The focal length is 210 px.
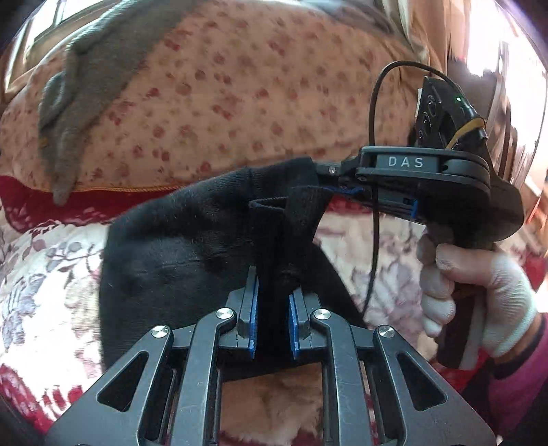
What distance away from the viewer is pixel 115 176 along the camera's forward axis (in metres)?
0.361

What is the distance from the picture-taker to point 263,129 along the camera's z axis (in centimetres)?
42.7

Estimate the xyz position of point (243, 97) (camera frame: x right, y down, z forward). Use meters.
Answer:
(-0.062, -0.289, 0.416)

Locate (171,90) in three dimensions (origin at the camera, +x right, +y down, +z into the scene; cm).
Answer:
(-22.4, -30.3, 36.5)

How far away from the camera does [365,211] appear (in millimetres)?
419

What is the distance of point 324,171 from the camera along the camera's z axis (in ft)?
0.468

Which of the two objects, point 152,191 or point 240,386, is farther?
point 152,191

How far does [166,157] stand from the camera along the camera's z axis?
0.384 metres

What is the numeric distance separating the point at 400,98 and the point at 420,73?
0.475 ft

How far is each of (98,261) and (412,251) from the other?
505mm

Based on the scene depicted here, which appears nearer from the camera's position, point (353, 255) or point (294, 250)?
point (294, 250)

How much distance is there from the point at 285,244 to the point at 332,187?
0.071 meters

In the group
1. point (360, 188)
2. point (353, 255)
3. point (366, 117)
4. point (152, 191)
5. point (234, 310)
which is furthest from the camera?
point (366, 117)

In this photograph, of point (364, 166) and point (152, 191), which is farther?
point (152, 191)

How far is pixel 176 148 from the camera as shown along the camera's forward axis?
38.6cm

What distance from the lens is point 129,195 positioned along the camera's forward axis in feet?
1.209

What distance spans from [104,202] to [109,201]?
0.039 feet

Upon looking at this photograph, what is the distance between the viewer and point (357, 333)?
73 mm

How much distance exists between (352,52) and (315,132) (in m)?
0.296

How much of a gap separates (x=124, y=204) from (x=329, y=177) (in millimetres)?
386

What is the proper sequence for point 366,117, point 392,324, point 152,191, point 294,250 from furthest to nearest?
point 366,117, point 152,191, point 392,324, point 294,250

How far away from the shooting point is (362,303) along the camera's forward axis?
22.1cm

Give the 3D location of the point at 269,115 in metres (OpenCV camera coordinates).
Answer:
(-0.004, -0.246, 0.431)
